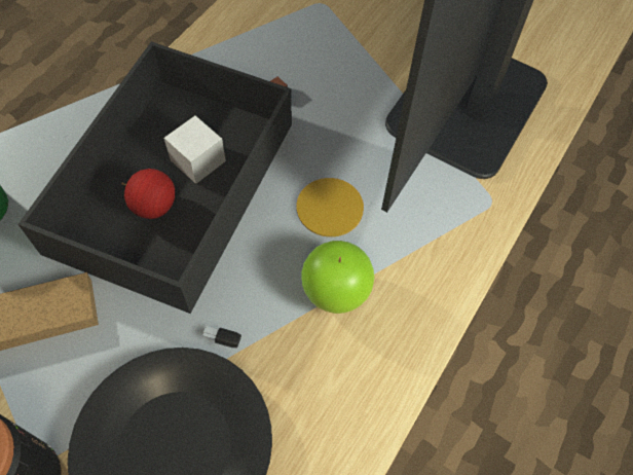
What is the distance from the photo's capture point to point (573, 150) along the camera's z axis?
1847 mm

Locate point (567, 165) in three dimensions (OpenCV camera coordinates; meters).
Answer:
(0.692, -0.199, 1.823)

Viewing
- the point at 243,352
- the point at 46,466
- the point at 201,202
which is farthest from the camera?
the point at 201,202

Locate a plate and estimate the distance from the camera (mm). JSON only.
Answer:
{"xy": [170, 446], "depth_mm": 714}

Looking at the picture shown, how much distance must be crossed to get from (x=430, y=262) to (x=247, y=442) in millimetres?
305

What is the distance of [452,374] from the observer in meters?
1.537

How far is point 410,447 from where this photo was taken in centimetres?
145.8

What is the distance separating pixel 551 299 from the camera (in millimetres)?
1631

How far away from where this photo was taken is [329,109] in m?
0.937

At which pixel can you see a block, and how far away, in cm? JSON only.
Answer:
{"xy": [195, 149], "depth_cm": 83.5}

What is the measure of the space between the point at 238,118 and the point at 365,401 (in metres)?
0.419

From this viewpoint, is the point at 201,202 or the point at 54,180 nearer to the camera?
the point at 54,180

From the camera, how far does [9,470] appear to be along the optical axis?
1.924 ft

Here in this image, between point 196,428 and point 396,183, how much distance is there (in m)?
0.337

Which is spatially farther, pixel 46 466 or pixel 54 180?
pixel 54 180

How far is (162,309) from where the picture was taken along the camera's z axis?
0.791 metres

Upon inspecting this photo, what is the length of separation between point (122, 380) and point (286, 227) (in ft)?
0.865

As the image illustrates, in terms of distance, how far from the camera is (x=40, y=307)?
2.508 feet

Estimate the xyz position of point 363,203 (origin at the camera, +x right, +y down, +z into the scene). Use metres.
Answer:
(0.060, -0.044, 0.861)
